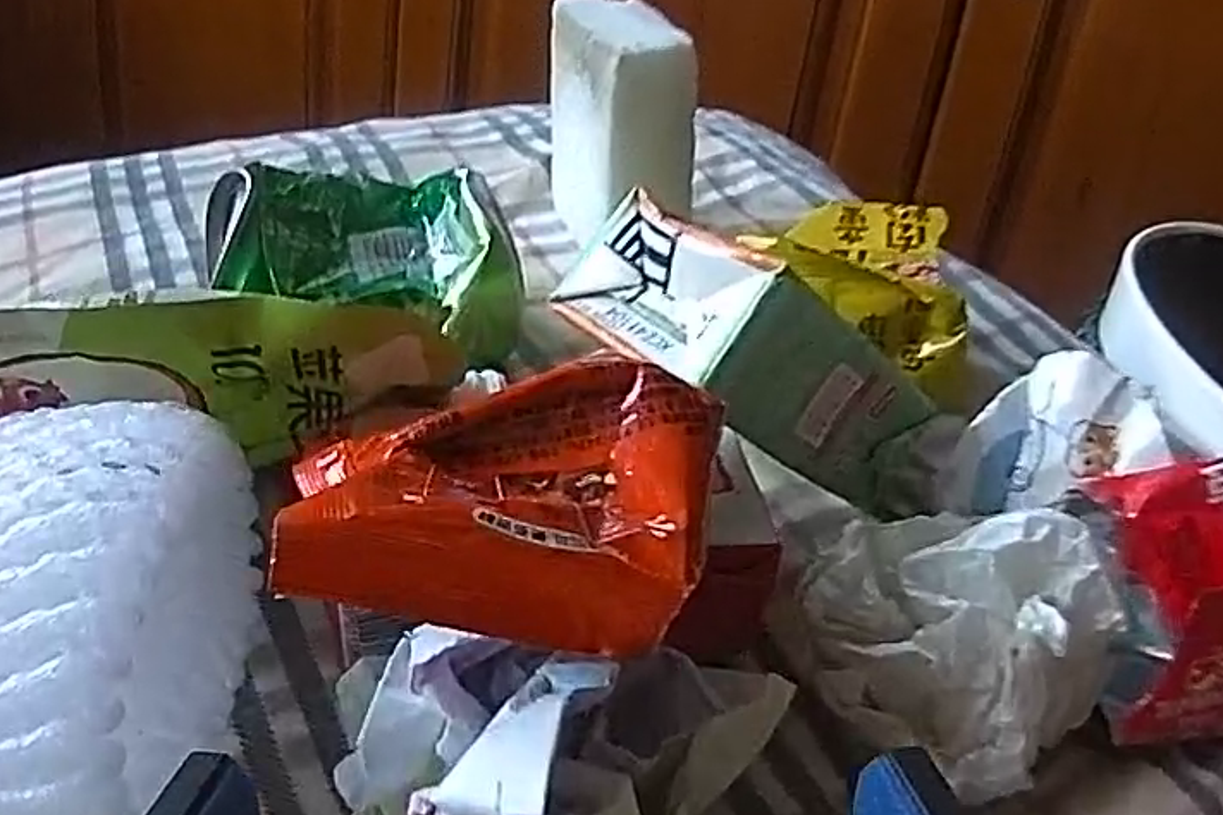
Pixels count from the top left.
From the camera's viewpoint, should the orange-red wrapper located at (535,513) be moved right or left to close the sideways gap to the yellow wrapper located at (871,257)?
=> Right
If a radar at the camera scanned the scene, which of the yellow wrapper located at (871,257) or the orange-red wrapper located at (535,513) would give the shorter echo delay?
=> The orange-red wrapper
If you convert top-origin pixel y to y-up coordinates using y' = height - y, which has the smaller y', the yellow wrapper located at (871,257) or the orange-red wrapper located at (535,513)?
=> The orange-red wrapper
If the orange-red wrapper located at (535,513) is going to bump into the yellow wrapper located at (871,257) by moving sideways, it has to move which way in the picture, left or right?
=> Right
